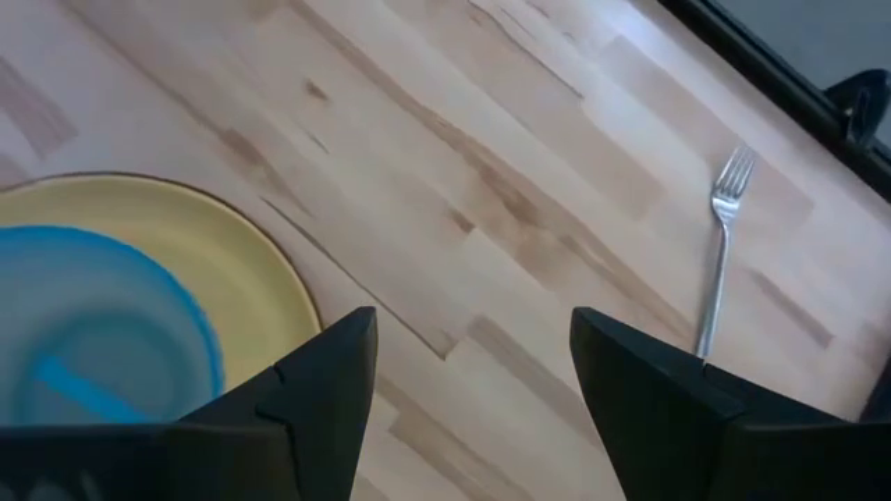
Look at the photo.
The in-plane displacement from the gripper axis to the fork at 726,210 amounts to 23.8 centimeters right and 5.2 centimeters down.
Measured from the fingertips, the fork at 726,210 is 37.9 centimeters away.
